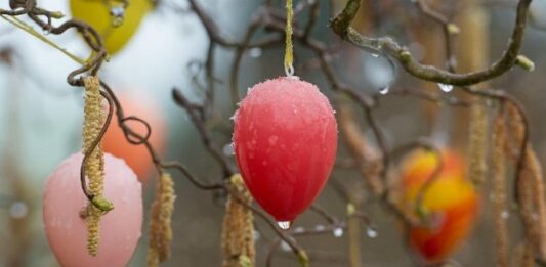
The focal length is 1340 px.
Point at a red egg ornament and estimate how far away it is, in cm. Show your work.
Location: (285, 144)
Endpoints: (285, 77), (285, 227)
Size in the image = 227 − 77 = 150 px
Real size ≈ 5.8 cm
Depth = focal length × real size / size in the image = 1340 × 5.8 / 150 = 51.8 cm
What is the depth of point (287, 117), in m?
0.515
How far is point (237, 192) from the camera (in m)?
0.616
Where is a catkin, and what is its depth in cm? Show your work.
Location: (93, 159)
Endpoints: (93, 77), (93, 255)
Size in the image = 255 − 77 = 178 px
Real size ≈ 6.9 cm
Depth = focal length × real size / size in the image = 1340 × 6.9 / 178 = 51.9 cm
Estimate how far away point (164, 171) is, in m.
0.618
